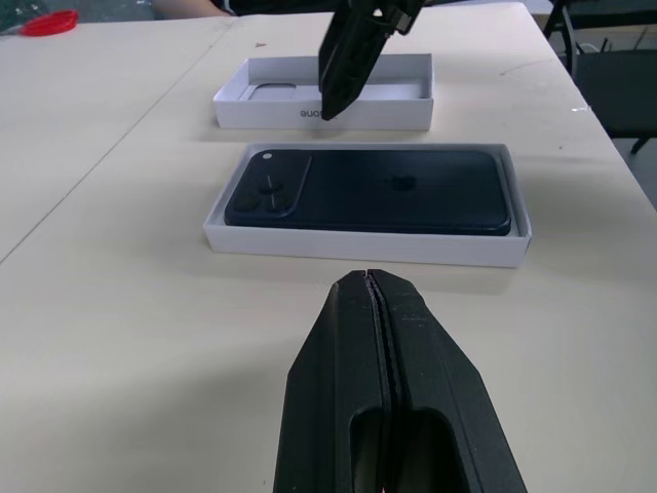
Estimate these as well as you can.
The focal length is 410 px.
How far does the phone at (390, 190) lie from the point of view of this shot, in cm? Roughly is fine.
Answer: Approx. 23 cm.
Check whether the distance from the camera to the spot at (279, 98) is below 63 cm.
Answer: Yes.
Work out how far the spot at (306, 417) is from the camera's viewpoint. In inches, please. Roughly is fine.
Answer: Approx. 2 in.
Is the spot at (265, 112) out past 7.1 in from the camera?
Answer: Yes.
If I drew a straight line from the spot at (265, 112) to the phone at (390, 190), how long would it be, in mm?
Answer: Approx. 149 mm.
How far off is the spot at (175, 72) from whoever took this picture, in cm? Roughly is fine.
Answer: Approx. 44 cm.
